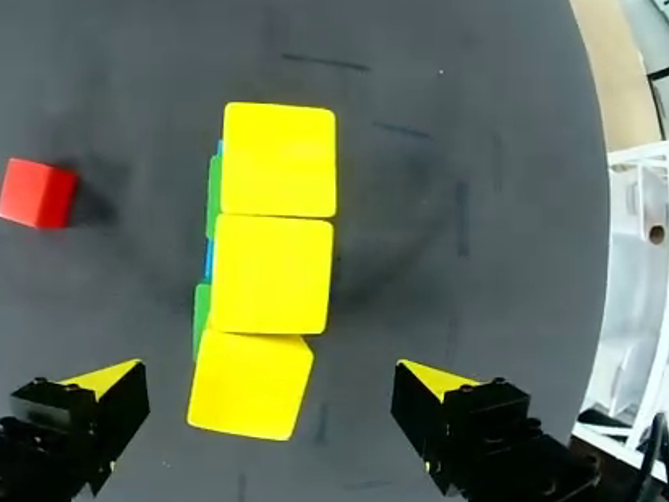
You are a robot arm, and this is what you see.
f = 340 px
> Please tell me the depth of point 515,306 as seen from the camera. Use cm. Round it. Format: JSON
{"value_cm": 22}
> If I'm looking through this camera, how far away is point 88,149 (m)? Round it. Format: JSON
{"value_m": 0.14}
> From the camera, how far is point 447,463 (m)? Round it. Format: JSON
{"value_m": 0.07}
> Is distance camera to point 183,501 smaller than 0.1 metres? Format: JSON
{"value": false}
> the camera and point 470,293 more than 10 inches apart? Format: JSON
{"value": false}
